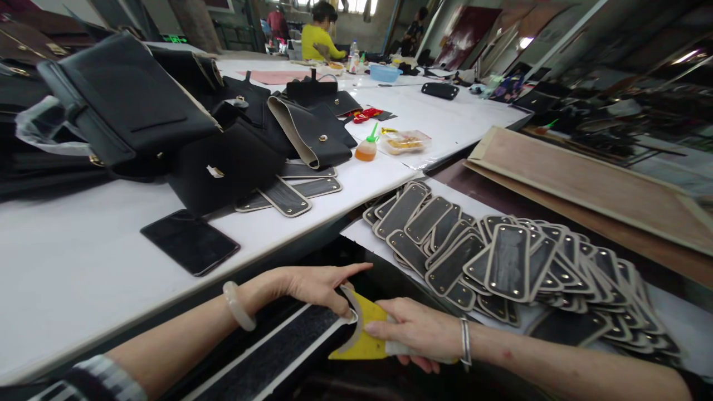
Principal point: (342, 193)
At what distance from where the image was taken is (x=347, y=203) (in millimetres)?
414

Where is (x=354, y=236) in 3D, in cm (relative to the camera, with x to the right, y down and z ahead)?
(3.1, 14.6, 44.4)

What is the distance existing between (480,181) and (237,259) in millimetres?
850

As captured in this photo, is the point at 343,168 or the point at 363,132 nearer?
the point at 343,168

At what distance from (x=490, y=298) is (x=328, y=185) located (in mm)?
494

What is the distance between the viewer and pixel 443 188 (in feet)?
2.02

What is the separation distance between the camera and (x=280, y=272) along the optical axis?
0.750ft

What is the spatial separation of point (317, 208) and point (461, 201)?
498 millimetres

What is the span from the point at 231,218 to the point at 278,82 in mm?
1074

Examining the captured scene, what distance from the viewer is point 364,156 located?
0.53m

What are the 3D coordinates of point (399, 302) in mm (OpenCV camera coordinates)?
(77, 193, 231)

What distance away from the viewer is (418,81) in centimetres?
145.2

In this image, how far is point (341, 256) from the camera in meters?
1.02

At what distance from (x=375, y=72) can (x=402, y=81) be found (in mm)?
235

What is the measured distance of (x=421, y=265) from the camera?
398 millimetres

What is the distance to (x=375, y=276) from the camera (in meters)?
0.80

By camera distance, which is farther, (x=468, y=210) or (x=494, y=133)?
(x=494, y=133)

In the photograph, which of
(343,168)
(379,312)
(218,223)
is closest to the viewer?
(379,312)

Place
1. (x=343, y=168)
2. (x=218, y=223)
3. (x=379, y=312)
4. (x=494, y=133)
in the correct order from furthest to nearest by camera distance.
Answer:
(x=494, y=133) → (x=343, y=168) → (x=218, y=223) → (x=379, y=312)

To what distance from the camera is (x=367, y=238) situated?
17.24 inches

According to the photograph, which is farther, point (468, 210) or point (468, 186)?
point (468, 186)

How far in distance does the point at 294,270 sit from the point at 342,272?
0.07m

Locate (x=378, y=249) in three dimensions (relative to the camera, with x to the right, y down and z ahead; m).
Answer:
(0.088, 0.182, 0.426)
